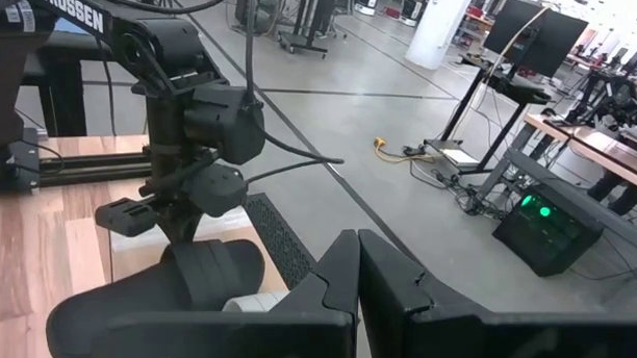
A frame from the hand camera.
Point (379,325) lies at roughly 78 millimetres from the camera.
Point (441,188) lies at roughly 2959 millimetres from the camera.
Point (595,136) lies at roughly 2463 millimetres from the camera.
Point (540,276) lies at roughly 2349 millimetres from the camera.
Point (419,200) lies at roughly 2714 millimetres from the camera.
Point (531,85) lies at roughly 2622 millimetres from the camera.
